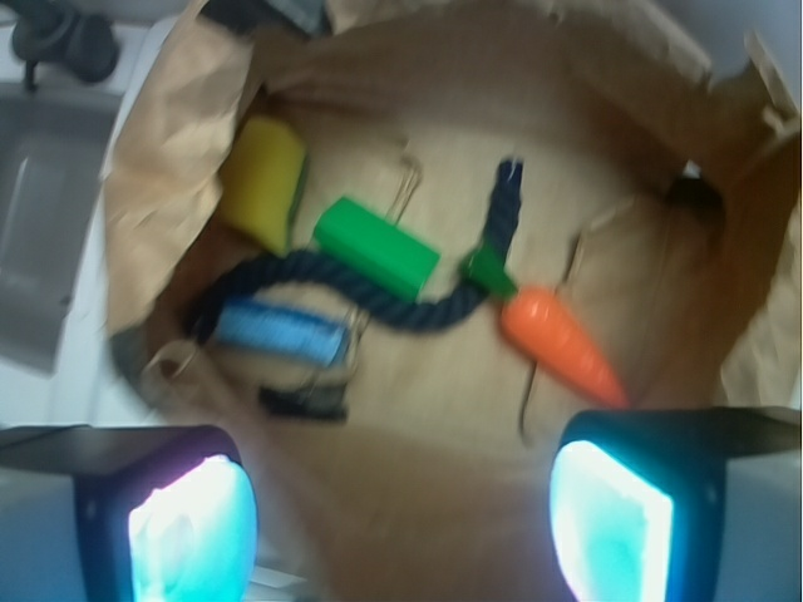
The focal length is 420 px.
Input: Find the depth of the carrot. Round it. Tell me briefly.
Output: Estimated at 20 cm.
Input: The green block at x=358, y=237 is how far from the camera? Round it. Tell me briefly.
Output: Close to 20 cm.
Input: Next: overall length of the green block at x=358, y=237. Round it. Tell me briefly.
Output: Looks like 6 cm.
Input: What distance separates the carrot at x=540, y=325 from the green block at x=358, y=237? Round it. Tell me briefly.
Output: About 10 cm apart.
